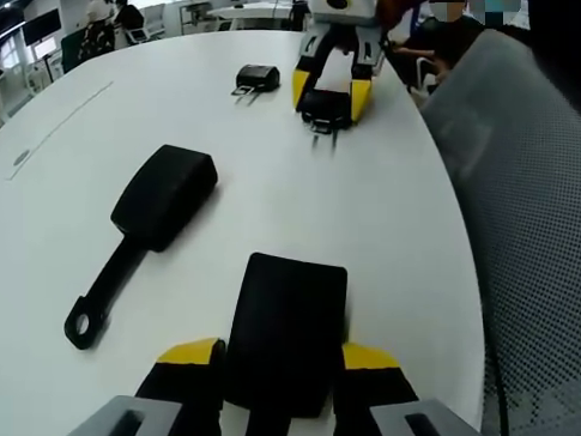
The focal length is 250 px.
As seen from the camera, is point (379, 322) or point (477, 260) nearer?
point (379, 322)

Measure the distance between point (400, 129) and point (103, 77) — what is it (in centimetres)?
66.4

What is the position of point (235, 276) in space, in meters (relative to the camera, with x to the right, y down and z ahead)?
(-0.034, 0.036, 0.150)

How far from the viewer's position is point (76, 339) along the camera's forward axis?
104 mm

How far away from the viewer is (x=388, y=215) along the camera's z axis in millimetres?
187

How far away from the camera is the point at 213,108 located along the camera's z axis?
0.28 m

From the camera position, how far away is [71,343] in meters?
0.10

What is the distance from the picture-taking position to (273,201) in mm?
189

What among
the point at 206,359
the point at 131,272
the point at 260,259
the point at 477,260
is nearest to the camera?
the point at 206,359

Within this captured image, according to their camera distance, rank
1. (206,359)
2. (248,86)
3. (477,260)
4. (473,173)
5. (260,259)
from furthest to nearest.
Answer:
(248,86) → (473,173) → (477,260) → (260,259) → (206,359)

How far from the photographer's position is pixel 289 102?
0.29 metres

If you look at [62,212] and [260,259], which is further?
[62,212]

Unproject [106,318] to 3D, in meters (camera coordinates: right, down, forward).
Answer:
(-0.118, 0.064, 0.122)

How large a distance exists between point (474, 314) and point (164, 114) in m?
0.38

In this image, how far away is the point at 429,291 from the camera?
0.15 metres

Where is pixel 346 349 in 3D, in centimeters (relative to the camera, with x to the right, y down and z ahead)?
(2.4, 5.4, 9.3)

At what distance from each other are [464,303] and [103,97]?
1.913ft

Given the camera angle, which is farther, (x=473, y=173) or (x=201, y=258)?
(x=473, y=173)

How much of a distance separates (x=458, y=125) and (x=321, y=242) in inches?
8.76

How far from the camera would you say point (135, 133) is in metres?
0.25

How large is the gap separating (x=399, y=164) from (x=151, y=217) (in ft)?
0.71

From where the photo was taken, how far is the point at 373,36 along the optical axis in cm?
22.8
